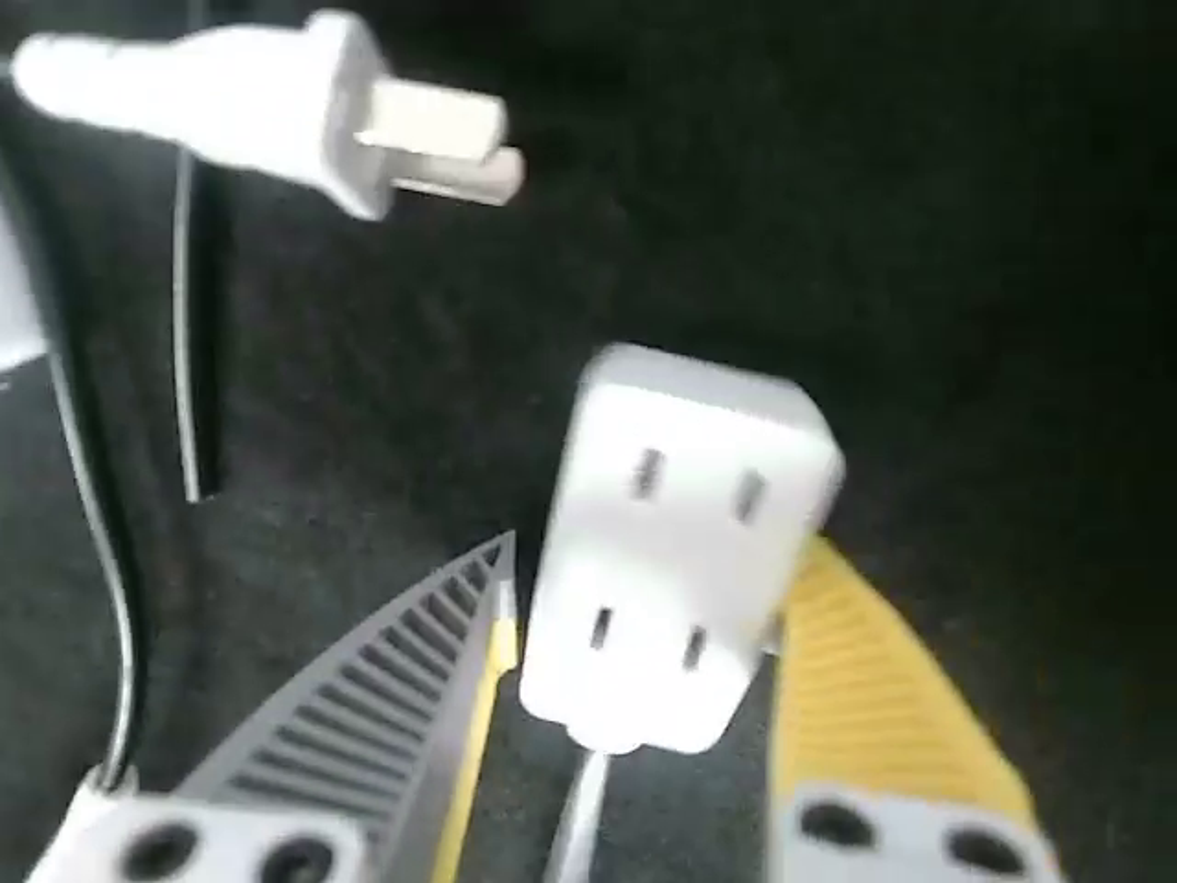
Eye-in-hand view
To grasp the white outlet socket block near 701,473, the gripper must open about 2.9 cm.
